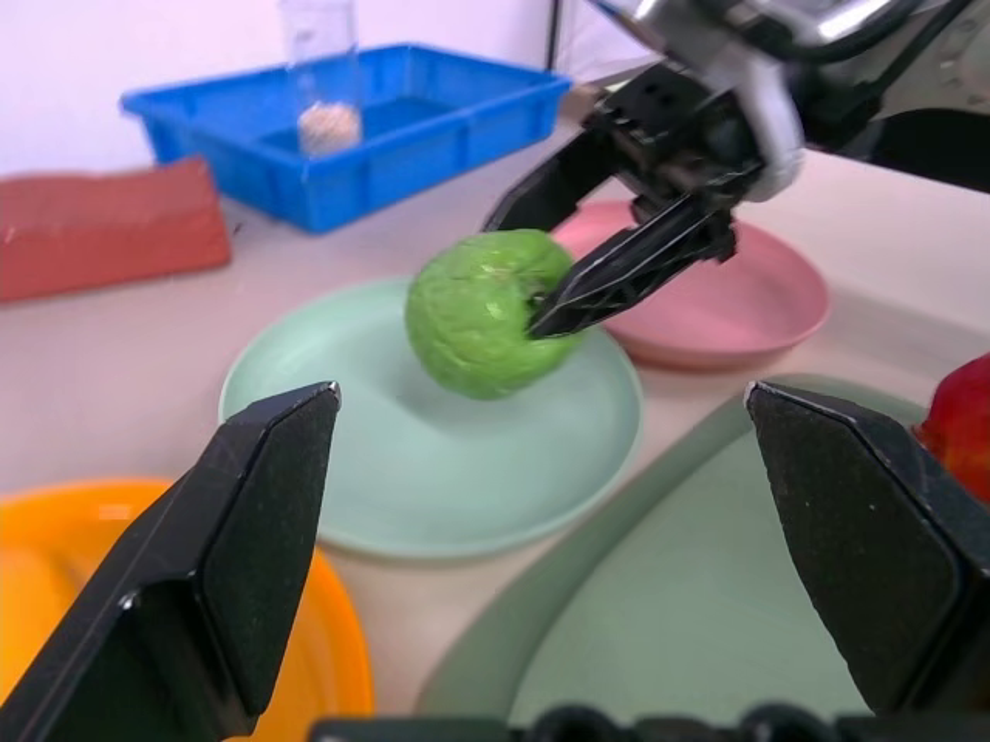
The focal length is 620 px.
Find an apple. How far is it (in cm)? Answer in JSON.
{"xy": [469, 305], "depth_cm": 22.6}
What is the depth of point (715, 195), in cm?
21.3
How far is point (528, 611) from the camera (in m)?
0.213
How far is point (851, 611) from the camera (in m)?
0.075
